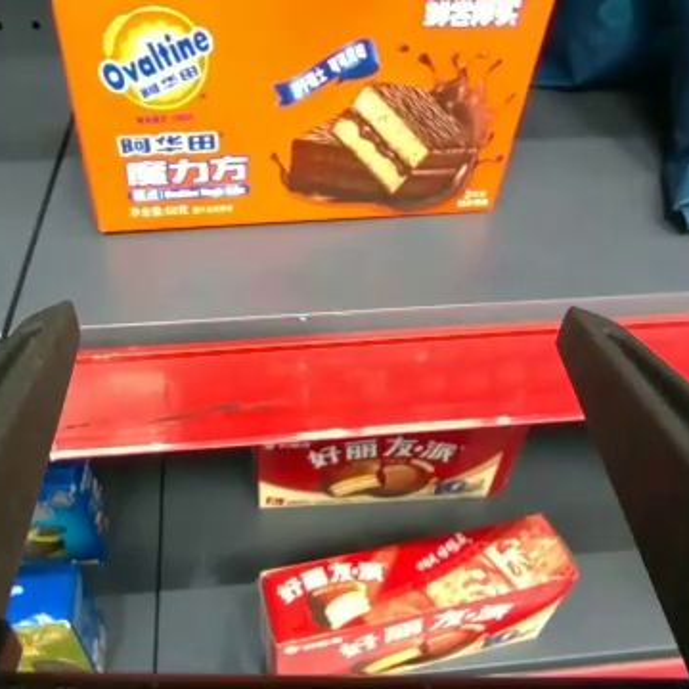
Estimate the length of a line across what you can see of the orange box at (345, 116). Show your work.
Real size ≈ 18.5 cm
Edge pixels: (75, 116), (521, 116)
Size in the image = 521 − 75 = 446 px
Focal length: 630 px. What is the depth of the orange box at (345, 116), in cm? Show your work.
Depth = focal length × real size / size in the image = 630 × 18.5 / 446 = 26.1 cm
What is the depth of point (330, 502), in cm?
65.0
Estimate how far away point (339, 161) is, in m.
0.27
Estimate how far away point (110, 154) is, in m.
0.24
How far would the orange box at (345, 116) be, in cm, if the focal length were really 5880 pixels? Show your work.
Depth = focal length × real size / size in the image = 5880 × 18.5 / 446 = 243.9 cm
